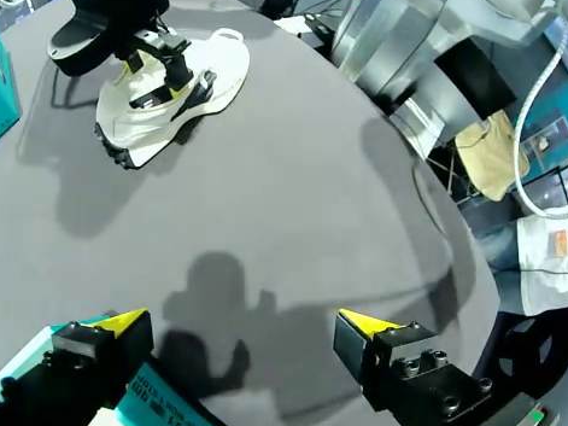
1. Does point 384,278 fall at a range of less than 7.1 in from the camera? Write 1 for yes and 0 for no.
0
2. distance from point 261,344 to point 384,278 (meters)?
0.216 m
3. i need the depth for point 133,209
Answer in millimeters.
292 mm
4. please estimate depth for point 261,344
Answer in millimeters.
292 mm
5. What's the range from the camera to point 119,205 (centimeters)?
28.7 cm
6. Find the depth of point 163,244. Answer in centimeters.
29.3 cm
